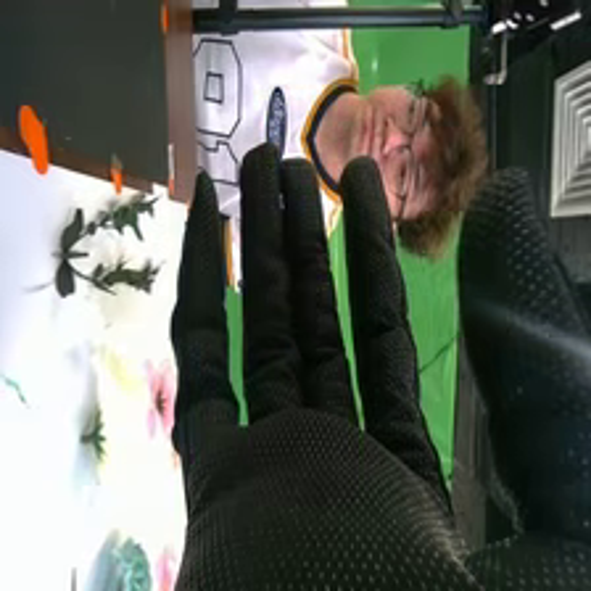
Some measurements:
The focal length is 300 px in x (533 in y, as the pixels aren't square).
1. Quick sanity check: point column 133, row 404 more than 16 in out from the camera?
no
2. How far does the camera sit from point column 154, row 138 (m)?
It's about 0.340 m away.
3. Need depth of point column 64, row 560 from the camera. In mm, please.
Around 188 mm.
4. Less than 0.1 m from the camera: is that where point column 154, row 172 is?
no
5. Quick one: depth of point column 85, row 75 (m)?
Estimated at 0.224 m.
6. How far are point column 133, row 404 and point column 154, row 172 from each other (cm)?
Close to 14.9 cm.
